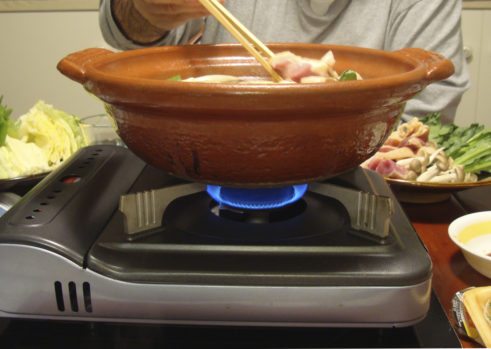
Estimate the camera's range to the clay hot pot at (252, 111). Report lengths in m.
0.419 meters
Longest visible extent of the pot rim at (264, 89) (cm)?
26.3 centimeters
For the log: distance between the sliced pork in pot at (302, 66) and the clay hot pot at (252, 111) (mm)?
149 millimeters
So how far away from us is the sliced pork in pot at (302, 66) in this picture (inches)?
21.5 inches
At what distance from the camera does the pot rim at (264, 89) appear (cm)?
40.7 centimeters
